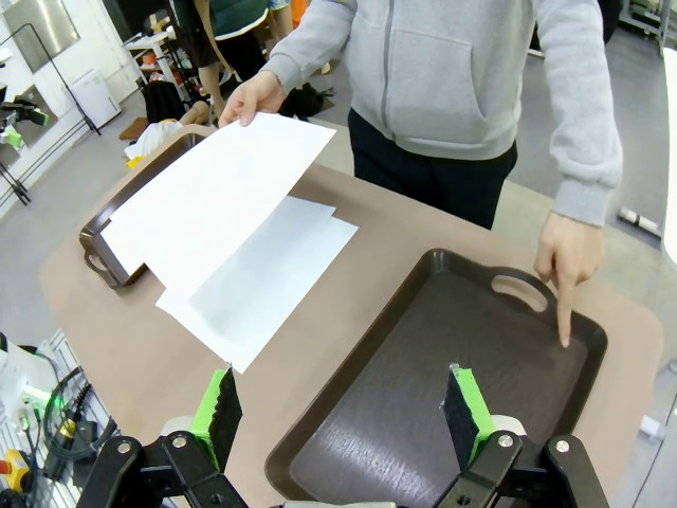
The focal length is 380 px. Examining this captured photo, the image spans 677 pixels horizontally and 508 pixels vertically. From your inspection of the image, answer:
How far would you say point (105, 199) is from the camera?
85.8 cm

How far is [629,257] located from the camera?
1.401m

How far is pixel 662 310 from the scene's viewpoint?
1.217 meters

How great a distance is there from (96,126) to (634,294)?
4534 mm

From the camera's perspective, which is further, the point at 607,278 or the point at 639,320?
the point at 607,278

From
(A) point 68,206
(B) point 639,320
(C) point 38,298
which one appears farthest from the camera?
(A) point 68,206

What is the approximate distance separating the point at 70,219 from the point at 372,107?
2.801 m

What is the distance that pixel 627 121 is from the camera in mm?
1931

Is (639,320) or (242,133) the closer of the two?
(639,320)

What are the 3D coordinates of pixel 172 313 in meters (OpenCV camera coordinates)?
(-0.285, 0.082, 0.597)

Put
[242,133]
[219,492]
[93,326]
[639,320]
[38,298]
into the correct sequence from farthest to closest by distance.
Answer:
[38,298]
[93,326]
[242,133]
[639,320]
[219,492]

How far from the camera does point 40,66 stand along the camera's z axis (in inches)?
101.35

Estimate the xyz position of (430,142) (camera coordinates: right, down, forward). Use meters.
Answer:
(0.163, -0.228, 0.671)

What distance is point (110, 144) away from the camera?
9.713 feet

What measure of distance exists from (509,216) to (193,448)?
5.910 ft

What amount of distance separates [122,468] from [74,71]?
4475 millimetres

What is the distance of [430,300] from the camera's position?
51.7 cm

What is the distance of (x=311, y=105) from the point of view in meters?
2.462

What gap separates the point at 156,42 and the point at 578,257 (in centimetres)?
314.2

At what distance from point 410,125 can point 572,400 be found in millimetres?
515

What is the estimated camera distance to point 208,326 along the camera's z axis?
57.0 centimetres

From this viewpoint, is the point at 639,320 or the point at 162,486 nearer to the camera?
the point at 162,486

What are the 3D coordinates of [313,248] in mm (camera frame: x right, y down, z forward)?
(-46, -27, 616)
